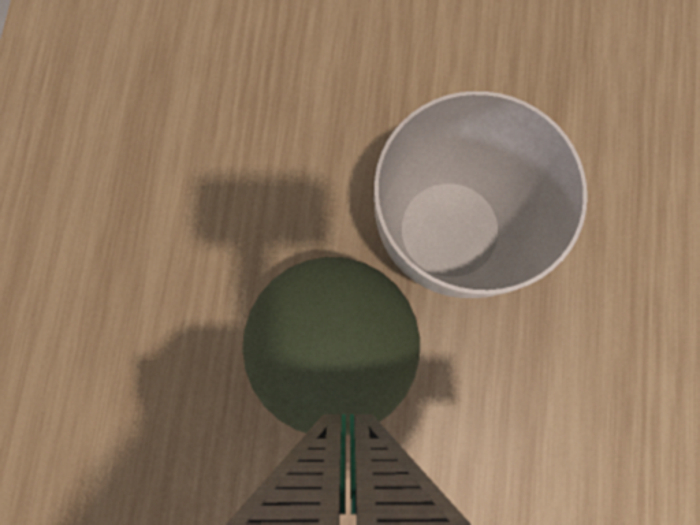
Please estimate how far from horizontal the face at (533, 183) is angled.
79 deg
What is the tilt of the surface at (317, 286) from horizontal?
36 deg
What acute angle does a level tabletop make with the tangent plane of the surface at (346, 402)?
37 deg
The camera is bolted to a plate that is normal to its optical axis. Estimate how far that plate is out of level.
10 deg
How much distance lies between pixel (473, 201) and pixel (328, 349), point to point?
0.11 metres
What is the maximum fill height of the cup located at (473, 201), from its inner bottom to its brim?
0.06 metres
